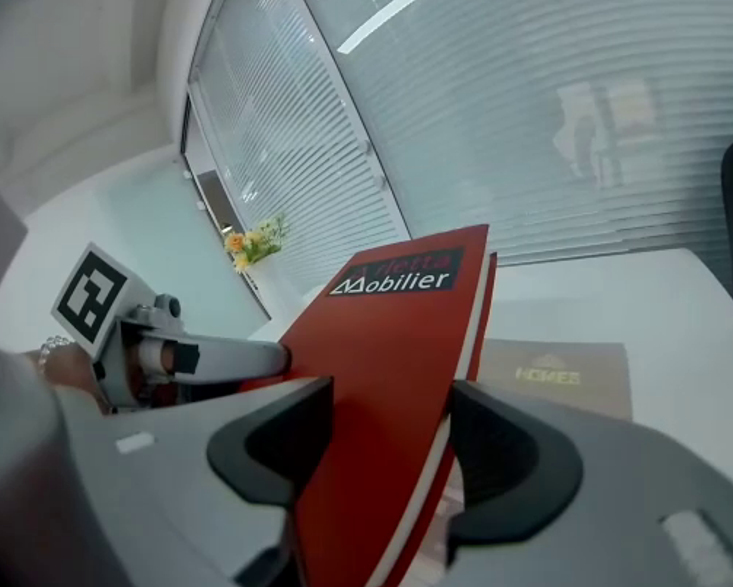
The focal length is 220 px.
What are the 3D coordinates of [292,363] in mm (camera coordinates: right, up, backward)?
(-54, -50, -154)

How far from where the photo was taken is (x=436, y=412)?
97 mm

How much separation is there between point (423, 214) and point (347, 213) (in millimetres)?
259

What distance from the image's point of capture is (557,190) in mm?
289

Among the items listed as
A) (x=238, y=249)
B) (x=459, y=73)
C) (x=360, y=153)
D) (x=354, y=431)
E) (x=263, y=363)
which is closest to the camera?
(x=354, y=431)

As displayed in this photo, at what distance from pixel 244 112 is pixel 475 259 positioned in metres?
1.088

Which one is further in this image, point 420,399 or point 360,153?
point 360,153

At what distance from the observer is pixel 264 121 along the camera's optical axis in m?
0.649

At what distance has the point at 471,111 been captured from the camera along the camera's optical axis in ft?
0.995

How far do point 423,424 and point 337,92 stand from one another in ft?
2.171

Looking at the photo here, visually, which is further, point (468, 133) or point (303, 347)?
point (468, 133)

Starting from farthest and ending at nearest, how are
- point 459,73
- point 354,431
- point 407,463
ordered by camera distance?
point 459,73 > point 354,431 > point 407,463

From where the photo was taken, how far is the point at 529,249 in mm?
386

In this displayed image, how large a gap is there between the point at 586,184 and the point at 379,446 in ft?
1.588

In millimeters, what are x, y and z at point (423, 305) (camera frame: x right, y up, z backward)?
(34, -7, -131)

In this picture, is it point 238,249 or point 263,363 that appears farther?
point 238,249

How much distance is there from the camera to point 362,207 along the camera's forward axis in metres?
0.608

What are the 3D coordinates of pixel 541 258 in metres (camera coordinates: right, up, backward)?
(0.371, 0.069, -0.380)

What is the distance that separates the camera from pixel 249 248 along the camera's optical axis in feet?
1.421

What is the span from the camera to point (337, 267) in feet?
2.824

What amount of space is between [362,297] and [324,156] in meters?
0.603

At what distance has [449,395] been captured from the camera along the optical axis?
9.9cm

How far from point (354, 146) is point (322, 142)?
12.5 centimetres
